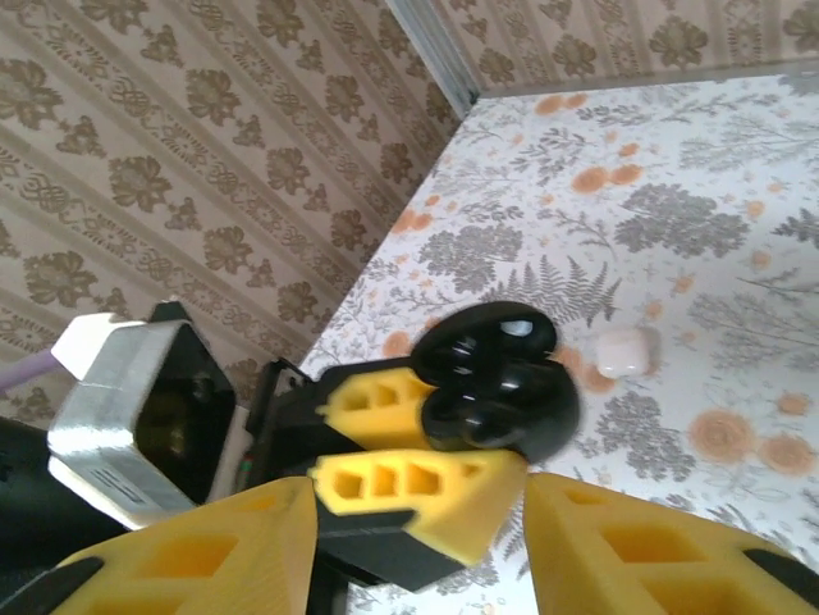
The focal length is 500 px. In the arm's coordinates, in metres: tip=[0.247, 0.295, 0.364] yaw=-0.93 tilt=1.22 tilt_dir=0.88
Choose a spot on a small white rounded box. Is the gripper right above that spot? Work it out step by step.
Small white rounded box: at (627, 349)
Going straight down, the gripper lands: below the picture
Gap right in the picture ≈ 0.015 m
Gap up in the picture ≈ 0.221 m
Picture right, in the arm's axes = (cos(yaw), sin(yaw)) = (cos(-0.93), sin(-0.93)) = (0.598, -0.802)
Picture up, in the arm's axes = (-sin(yaw), cos(yaw)) = (0.802, 0.598)
Move = gap right × picture right + gap up × picture up = 0.015 × (0.598, -0.802) + 0.221 × (0.802, 0.598) = (0.186, 0.120) m
Goal = tip + move = (0.247, 0.295) + (0.186, 0.120) = (0.433, 0.415) m
Distance to move = √(0.186² + 0.120²) = 0.221 m
Lined up (within 0.02 m)? 0.221 ≥ 0.02, so no
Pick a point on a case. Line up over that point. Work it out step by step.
Case: at (506, 378)
Going straight down, the gripper lands: below the picture
Gap right in the picture ≈ 0.005 m
Gap up in the picture ≈ 0.046 m
Picture right, in the arm's axes = (cos(yaw), sin(yaw)) = (cos(-0.93), sin(-0.93)) = (0.598, -0.802)
Picture up, in the arm's axes = (-sin(yaw), cos(yaw)) = (0.802, 0.598)
Move = gap right × picture right + gap up × picture up = 0.005 × (0.598, -0.802) + 0.046 × (0.802, 0.598) = (0.040, 0.023) m
Goal = tip + move = (0.247, 0.295) + (0.040, 0.023) = (0.287, 0.318) m
Distance to move = √(0.040² + 0.023²) = 0.046 m
Lined up already (within 0.02 m)? 0.046 ≥ 0.02, so no
